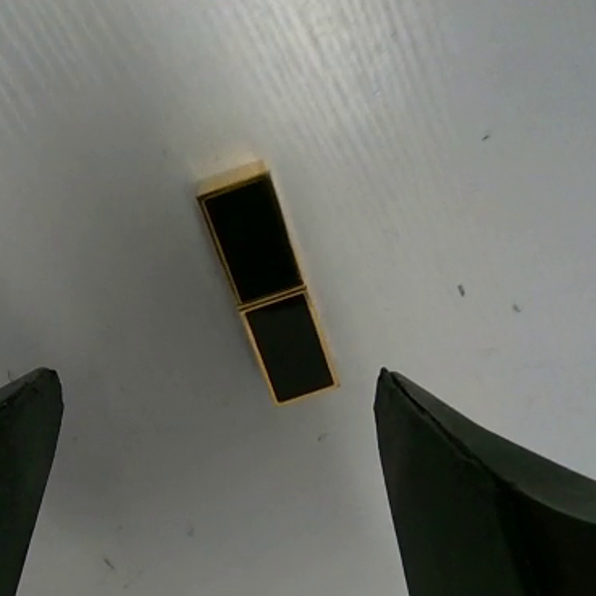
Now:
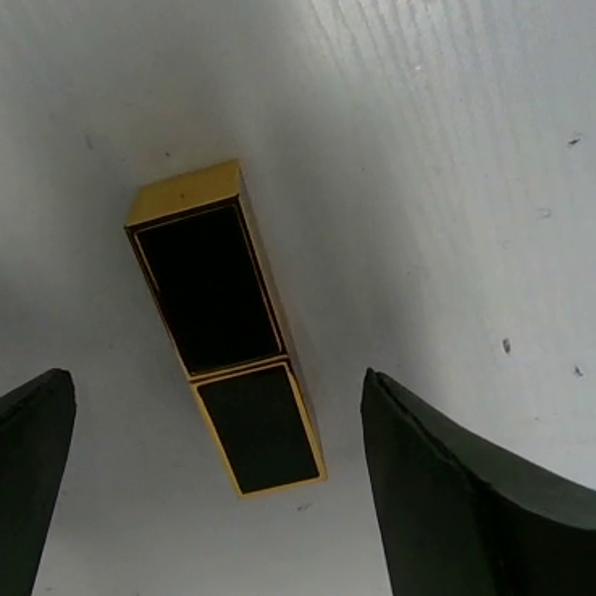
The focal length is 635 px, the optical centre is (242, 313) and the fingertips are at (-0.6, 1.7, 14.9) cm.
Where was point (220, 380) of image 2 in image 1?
[261, 307]
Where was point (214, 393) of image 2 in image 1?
[256, 318]
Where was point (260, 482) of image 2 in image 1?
[292, 391]
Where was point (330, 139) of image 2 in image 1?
[323, 142]
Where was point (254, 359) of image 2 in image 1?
[284, 289]
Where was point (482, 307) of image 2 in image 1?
[440, 261]
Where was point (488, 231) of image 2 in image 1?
[437, 204]
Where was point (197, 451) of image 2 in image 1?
[242, 369]
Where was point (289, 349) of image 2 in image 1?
[306, 283]
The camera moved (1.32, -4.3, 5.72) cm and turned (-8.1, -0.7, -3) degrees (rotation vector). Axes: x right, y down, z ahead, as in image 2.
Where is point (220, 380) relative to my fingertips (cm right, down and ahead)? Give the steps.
Match in image 1: (261, 307)
Lens distortion: small
Corrected for the turn = (261, 307) rotated by (8.1, 0.7, 3) degrees = (272, 218)
Disparity in y = 218 − 380 = -162 px
Pixels from centre = 218 − 313 = -95 px
Depth = (focal length × move down − pixels from centre × move ahead) / disparity = (635 × (-4.3) − (-95) × 5.72) / (-162) = (-2730.5 − (-543.4)) / (-162) = -2187.1 / (-162) = 13.5 cm
Right of the camera = (x − centre x) × depth / focal length = (220 − 242) × 13.5 / 635 = -0.5 cm
Down from the camera = (y − centre y) × depth / focal length = (380 − 313) × 13.5 / 635 = 1.4 cm
From the fingertips = (right, down, depth) − fingertips = (-0.5, 1.4, 13.5) − (-0.6, 1.7, 14.9) = (0.1, -0.3, -1.4) cm
Between the fingers? maybe
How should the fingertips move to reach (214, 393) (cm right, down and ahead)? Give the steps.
Match in image 1: (256, 318)
Lens distortion: small
Corrected for the turn = (256, 318) rotated by (8.1, 0.7, 3) degrees = (266, 229)
Disparity in y = 229 − 393 = -164 px
Pixels from centre = 229 − 313 = -84 px
Depth = (focal length × move down − pixels from centre × move ahead) / disparity = (635 × (-4.3) − (-84) × 5.72) / (-164) = (-2730.5 − (-480.48)) / (-164) = -2250.02 / (-164) = 13.7 cm
Right of the camera = (x − centre x) × depth / focal length = (214 − 242) × 13.7 / 635 = -0.6 cm
Down from the camera = (y − centre y) × depth / focal length = (393 − 313) × 13.7 / 635 = 1.7 cm
From the fingertips = (right, down, depth) − fingertips = (-0.6, 1.7, 13.7) − (-0.6, 1.7, 14.9) = (0.0, 0.0, -1.2) cm
Between the fingers? yes
